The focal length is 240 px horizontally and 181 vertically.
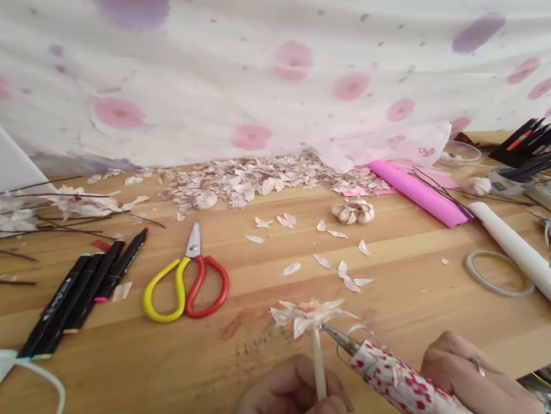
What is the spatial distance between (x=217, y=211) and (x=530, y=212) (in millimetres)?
653

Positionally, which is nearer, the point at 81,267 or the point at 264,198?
the point at 81,267

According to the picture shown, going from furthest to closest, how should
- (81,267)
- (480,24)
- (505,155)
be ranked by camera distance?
(505,155) → (480,24) → (81,267)

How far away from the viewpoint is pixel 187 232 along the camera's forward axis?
429 millimetres

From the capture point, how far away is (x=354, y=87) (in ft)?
1.571

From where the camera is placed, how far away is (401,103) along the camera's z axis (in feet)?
1.798

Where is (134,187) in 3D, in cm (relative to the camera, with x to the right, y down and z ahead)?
(-28.5, -5.4, 49.9)

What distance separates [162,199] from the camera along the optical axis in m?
0.475

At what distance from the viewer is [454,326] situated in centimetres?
32.0

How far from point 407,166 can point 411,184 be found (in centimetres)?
11.5

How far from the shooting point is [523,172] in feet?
1.699

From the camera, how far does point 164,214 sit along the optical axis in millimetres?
450

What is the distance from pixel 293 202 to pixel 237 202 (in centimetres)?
11.0

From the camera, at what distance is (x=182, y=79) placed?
1.297ft

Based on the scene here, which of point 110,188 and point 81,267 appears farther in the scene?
point 110,188

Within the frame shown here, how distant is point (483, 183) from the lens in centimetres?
49.4

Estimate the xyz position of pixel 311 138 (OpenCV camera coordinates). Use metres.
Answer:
(0.093, -0.232, 0.594)

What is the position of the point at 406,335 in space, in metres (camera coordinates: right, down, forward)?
(0.163, 0.209, 0.310)

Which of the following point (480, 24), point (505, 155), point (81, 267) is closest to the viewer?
point (81, 267)

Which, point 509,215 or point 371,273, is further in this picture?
point 509,215

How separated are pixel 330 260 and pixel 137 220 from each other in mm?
340

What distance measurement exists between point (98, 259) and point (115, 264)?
0.094 feet

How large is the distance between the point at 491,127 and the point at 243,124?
2.613ft
